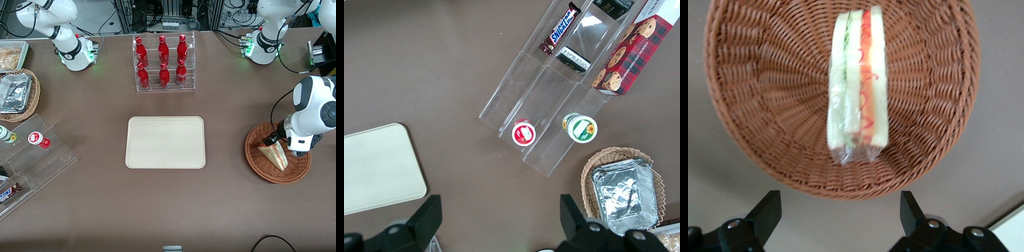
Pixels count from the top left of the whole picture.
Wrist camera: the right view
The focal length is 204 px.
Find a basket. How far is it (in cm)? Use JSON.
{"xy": [756, 105], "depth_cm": 26.8}
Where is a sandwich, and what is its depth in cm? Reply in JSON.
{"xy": [859, 78], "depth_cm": 16.9}
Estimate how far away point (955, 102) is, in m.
0.22
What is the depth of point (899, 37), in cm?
23.7
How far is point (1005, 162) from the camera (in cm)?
29.0
